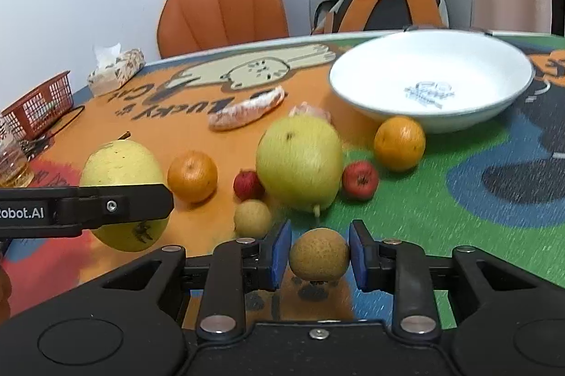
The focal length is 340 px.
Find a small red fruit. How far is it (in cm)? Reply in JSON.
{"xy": [360, 180], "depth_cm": 23.1}
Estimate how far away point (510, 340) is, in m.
0.047
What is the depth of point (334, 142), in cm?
22.8
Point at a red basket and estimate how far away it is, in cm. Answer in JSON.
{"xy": [40, 111], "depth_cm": 56.0}
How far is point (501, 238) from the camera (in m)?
0.183
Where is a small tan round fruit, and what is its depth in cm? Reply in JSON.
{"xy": [319, 253], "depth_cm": 12.2}
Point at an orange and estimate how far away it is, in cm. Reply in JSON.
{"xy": [399, 138], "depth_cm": 23.6}
